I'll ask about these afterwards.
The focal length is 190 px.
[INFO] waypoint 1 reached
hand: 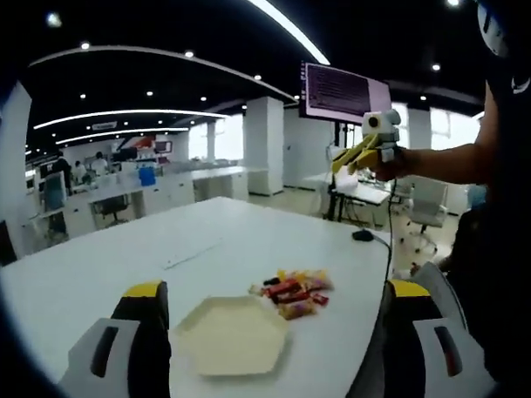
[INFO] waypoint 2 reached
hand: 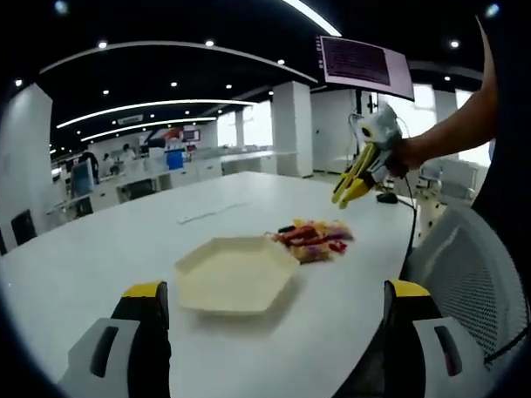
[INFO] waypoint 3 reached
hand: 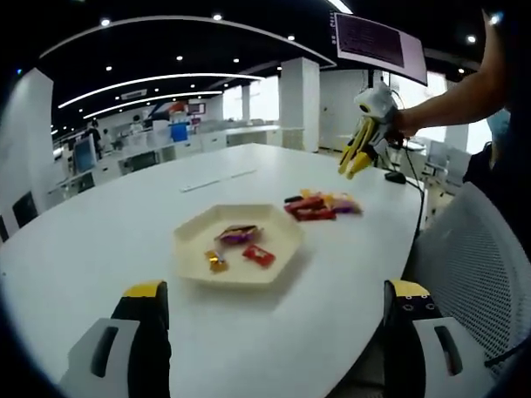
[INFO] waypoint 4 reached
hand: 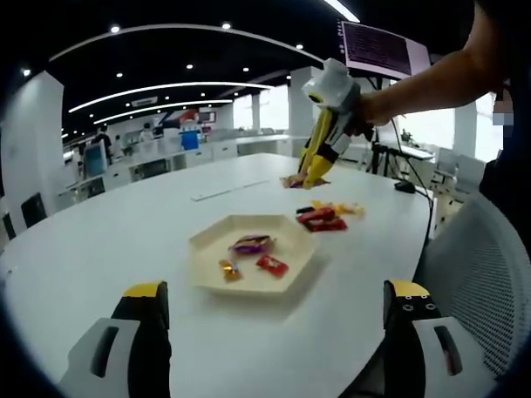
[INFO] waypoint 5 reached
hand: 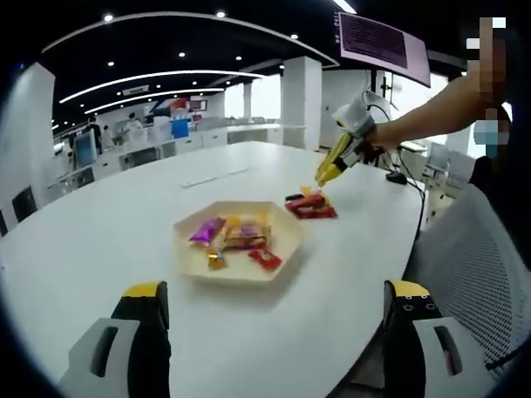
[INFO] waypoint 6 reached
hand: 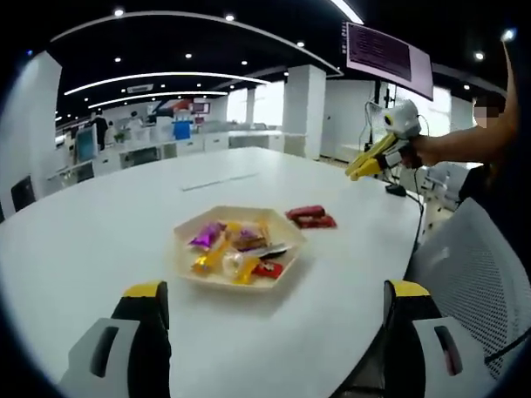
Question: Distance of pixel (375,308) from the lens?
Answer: 17.9 centimeters

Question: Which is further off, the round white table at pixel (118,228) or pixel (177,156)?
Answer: Pixel (177,156)

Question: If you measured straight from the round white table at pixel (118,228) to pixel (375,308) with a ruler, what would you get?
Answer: 50.8 centimeters

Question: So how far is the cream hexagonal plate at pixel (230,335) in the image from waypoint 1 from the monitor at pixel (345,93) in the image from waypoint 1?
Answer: 112.8 centimeters

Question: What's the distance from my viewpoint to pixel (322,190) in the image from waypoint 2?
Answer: 83.2 centimeters

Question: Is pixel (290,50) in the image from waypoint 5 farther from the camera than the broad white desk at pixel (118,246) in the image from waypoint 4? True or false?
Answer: True

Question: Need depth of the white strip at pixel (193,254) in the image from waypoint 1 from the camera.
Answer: 60.0 centimeters

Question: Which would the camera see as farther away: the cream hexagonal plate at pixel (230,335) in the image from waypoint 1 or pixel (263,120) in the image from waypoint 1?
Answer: Pixel (263,120) in the image from waypoint 1

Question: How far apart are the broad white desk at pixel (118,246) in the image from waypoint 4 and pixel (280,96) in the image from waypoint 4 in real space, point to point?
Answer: 590.9 centimeters

